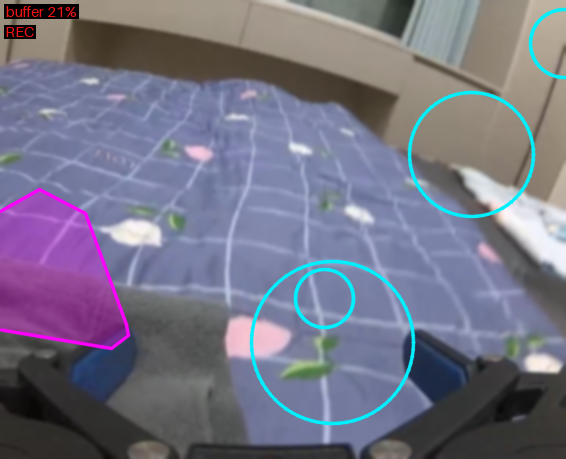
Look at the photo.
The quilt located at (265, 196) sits 17.1 inches from the camera.
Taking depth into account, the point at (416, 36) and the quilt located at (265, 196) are 71.0 inches apart.
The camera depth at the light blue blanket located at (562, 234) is 31.3 inches.
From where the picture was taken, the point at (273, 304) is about 10.6 inches away.
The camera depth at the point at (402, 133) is 63.4 inches.
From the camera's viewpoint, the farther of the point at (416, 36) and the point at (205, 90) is the point at (416, 36).
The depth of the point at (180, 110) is 28.7 inches.
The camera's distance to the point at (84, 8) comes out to 50.5 inches.
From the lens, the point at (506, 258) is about 24.2 inches away.
